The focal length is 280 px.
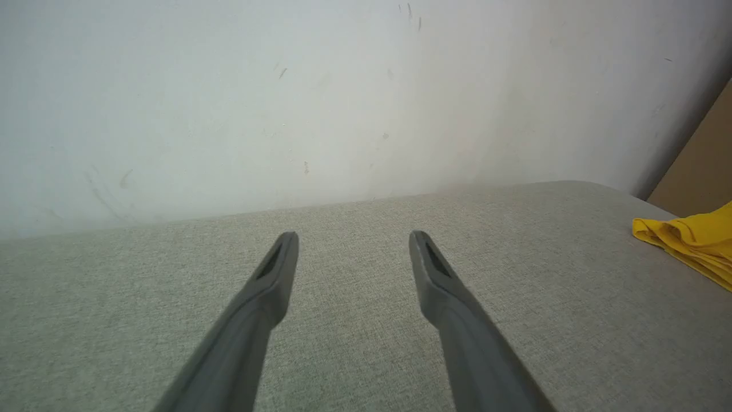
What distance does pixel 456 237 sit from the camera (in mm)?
264

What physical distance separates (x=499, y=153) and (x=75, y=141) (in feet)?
2.15

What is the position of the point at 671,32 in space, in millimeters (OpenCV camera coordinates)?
(653, -353, 552)

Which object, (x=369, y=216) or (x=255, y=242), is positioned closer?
(x=255, y=242)

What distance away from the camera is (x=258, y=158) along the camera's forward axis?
1.310 ft

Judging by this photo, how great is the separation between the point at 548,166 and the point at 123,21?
764mm

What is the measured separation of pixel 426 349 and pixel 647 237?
30.3 cm

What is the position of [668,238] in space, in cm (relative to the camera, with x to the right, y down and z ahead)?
(32.1, 4.3, 28.2)

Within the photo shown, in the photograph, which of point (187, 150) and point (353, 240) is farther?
point (187, 150)

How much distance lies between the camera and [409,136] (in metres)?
0.47

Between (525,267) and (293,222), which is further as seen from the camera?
(293,222)

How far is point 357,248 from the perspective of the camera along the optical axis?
24.5 cm

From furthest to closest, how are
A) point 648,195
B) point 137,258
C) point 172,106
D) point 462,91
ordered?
1. point 648,195
2. point 462,91
3. point 172,106
4. point 137,258

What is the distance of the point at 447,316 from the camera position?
2.81 inches

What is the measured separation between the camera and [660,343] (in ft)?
0.58

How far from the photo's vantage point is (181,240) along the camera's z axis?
0.824 ft

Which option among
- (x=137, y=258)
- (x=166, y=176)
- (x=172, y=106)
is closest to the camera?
(x=137, y=258)

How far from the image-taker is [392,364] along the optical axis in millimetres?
155

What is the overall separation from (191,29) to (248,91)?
8.4cm

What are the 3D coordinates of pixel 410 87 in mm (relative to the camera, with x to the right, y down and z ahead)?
(69, -165, 421)

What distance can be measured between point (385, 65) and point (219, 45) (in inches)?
8.19

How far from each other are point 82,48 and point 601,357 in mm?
513

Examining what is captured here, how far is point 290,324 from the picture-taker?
173mm
